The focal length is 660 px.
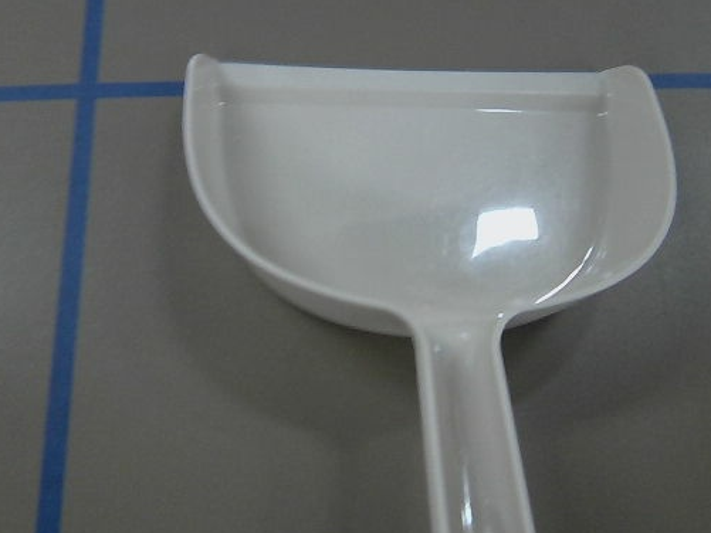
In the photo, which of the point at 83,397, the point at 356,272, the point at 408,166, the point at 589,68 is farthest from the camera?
the point at 589,68

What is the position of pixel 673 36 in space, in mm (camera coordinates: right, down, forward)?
(184, -134, 381)

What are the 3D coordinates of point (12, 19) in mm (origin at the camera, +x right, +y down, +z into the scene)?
(-190, -137, 358)

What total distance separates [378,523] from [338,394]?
0.182 ft

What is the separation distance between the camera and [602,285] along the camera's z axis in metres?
0.289

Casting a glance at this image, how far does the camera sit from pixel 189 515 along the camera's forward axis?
10.71 inches

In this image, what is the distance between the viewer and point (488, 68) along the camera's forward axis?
36.4cm

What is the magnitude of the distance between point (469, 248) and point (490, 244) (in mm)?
11

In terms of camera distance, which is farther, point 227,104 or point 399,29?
point 399,29

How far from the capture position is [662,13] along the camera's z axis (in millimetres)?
387

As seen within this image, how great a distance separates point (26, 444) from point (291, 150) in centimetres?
18.1

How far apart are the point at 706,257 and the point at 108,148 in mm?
303

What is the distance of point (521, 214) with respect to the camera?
0.332 m

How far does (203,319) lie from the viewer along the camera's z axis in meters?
0.302

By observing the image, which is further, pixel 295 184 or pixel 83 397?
pixel 295 184

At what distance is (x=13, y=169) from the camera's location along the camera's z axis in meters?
0.324

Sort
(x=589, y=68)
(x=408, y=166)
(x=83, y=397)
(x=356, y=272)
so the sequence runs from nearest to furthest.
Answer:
(x=83, y=397) → (x=356, y=272) → (x=408, y=166) → (x=589, y=68)

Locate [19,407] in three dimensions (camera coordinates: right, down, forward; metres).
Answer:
(-0.145, 0.061, 0.283)

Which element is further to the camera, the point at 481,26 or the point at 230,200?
the point at 481,26

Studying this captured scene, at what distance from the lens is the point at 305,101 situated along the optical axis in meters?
0.348

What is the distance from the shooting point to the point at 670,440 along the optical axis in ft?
0.964

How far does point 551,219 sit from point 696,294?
77 mm

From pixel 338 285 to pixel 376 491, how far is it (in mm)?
93
